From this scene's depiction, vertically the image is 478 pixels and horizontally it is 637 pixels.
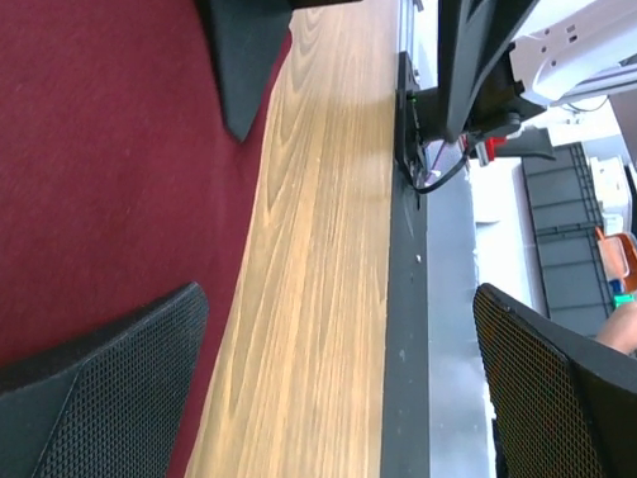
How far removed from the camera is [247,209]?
8.74 inches

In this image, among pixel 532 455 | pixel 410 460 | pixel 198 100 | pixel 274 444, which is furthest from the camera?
pixel 410 460

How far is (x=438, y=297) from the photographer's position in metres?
0.61

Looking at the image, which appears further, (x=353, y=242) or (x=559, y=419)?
(x=353, y=242)

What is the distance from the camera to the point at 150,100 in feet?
0.54

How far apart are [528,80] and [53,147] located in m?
0.47

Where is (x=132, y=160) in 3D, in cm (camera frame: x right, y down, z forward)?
(-5.6, -2.4, 15.4)

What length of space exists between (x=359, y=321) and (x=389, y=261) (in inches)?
4.02

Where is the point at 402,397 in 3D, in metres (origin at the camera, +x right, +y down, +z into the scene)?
(0.070, 0.132, 0.410)

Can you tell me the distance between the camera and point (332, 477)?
27.2 cm

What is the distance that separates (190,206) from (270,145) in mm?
93

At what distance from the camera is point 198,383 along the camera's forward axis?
17.6 centimetres

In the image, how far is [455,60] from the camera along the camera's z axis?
16.5 centimetres

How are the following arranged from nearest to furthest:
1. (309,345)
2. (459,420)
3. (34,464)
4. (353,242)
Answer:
(34,464), (309,345), (353,242), (459,420)

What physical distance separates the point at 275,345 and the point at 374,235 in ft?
0.61

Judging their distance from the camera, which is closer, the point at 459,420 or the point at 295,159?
the point at 295,159

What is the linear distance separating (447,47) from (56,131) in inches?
4.80

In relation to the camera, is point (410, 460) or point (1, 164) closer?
point (1, 164)

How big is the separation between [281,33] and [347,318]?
6.94 inches

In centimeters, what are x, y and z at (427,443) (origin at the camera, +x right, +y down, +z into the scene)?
(10.2, 19.0, 45.7)

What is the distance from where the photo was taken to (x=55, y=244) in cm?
12.6

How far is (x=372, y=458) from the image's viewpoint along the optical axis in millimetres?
331

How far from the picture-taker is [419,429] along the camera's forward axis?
44.2cm
